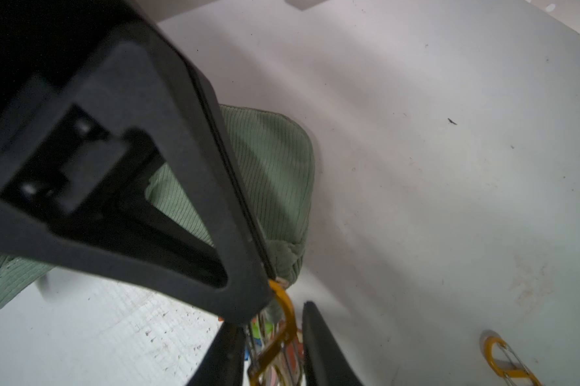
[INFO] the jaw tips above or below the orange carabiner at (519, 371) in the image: above
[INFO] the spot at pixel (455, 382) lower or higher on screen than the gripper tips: lower
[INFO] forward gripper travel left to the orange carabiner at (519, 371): 3.5 centimeters
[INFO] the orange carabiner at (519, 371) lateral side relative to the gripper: right
